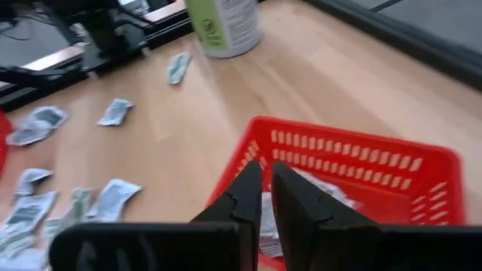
[request] Which side of the image centre is crowded by the white packet at <116, 112>, right or left?
[reply] Left.
[request] If the image is split into two equal columns numbered 0 and 1 from the left, which holds the basket at <397, 174>, column 1 or column 0?
[reply] Column 1.
[request] Which side of the image centre has room free of the white packet at <116, 112>, right or left?
[reply] Right.
[request] If the basket at <397, 174> is the target, which direction of camera turn would correct the aim, left or right?
[reply] Right.
